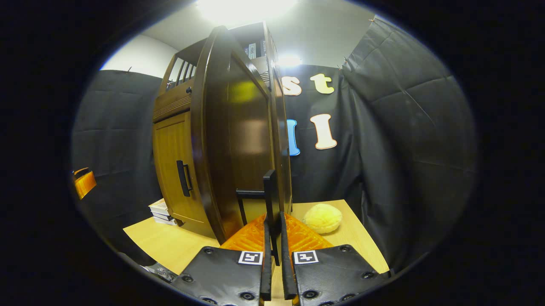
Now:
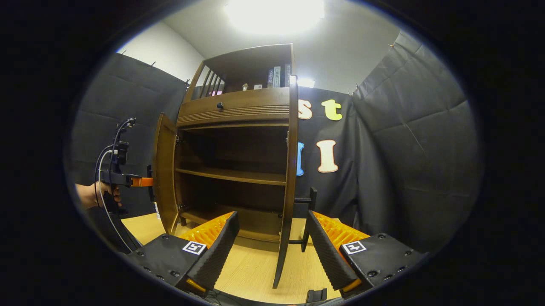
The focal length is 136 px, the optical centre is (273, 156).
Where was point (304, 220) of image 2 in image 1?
[306, 205]
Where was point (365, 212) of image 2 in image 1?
[372, 190]
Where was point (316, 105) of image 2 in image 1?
[304, 81]
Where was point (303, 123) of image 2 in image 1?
[293, 99]
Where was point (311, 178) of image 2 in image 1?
[308, 156]
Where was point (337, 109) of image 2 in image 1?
[328, 83]
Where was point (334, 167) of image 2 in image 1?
[333, 143]
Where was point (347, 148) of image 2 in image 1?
[344, 121]
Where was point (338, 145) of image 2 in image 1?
[333, 118]
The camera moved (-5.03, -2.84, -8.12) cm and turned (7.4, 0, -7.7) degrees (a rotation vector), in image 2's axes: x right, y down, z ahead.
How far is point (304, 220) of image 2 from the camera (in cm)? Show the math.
Match in image 1: (306, 205)
Lens distortion: too large to triangulate
Estimated depth ≈ 81.7 cm
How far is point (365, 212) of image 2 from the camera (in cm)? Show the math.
Match in image 1: (372, 190)
Lens distortion: too large to triangulate
Estimated depth ≈ 73.4 cm
